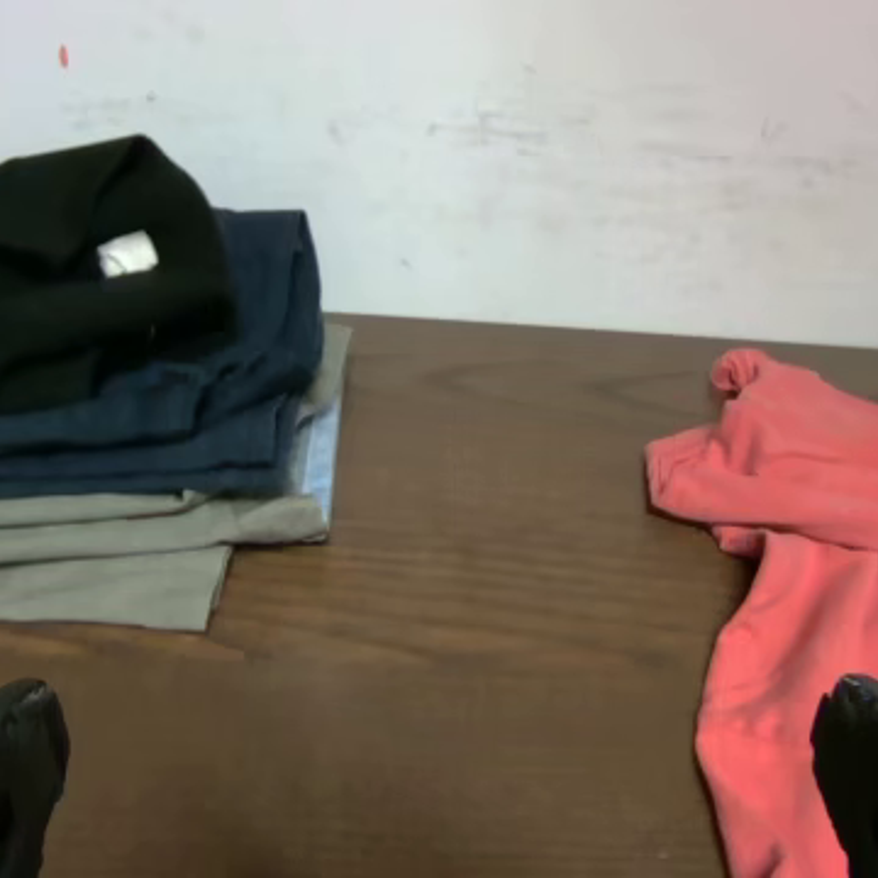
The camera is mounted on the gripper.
By how much, and which way, is the white tag at 128,257 off to the side of the gripper? -> 0.168 m left
Along the approach vector, what's the offset from the TCP to the white tag at 128,257? -> about 0.347 m
